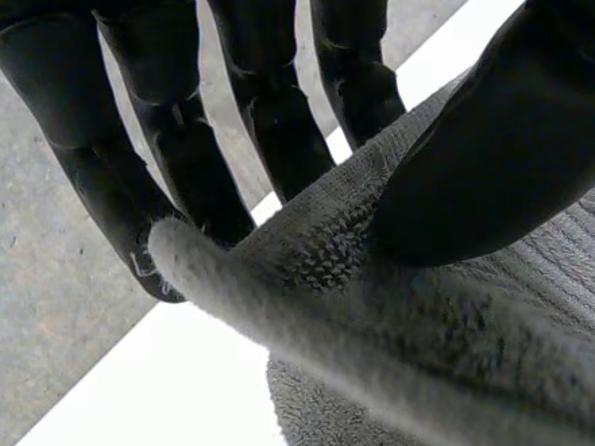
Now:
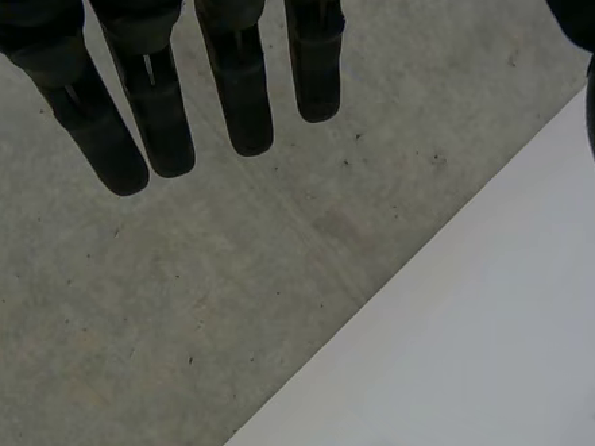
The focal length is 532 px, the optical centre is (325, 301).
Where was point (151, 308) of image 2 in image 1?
[33, 194]
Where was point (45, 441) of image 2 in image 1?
out of view
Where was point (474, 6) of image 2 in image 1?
out of view
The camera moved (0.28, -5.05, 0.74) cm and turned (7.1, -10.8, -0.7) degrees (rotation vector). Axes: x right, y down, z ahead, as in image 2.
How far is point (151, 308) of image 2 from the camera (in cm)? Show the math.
Match in image 1: (33, 194)
Lens distortion: small
With the camera's turn undone = (33, 194) rotated by (-7.1, 10.8, 0.7) degrees = (157, 264)
Shift in y = 264 − 308 = -44 px
Pixels from centre = 264 − 301 = -37 px
Depth = (focal length × move down − pixels from centre × move ahead) ÷ shift = (532 × (-5.05) − (-37) × 0.74) ÷ (-44) = (-2686.6 − (-27.38)) ÷ (-44) = -2659.22 ÷ (-44) = 60.4 cm
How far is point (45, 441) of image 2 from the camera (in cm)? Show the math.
Match in image 1: out of view, so can't triangulate
Estimated depth ≈ 56.1 cm
